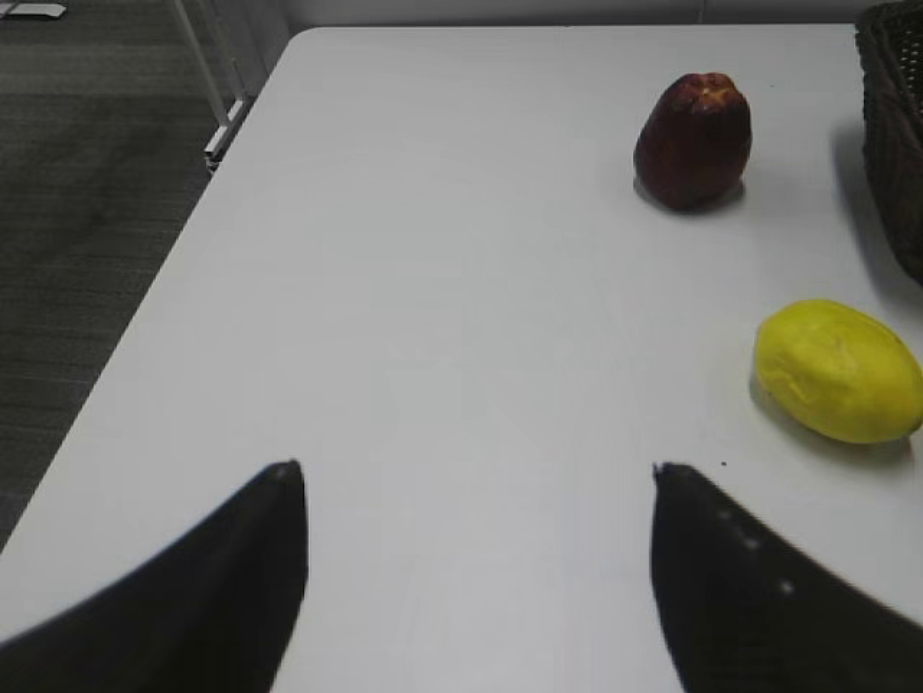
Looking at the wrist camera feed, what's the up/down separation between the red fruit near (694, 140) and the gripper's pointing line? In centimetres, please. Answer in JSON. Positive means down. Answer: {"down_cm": -1.2}
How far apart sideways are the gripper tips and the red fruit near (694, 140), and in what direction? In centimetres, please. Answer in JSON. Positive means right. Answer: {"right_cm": 16.0}
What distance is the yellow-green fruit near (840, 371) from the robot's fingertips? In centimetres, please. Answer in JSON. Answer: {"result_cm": 33.8}
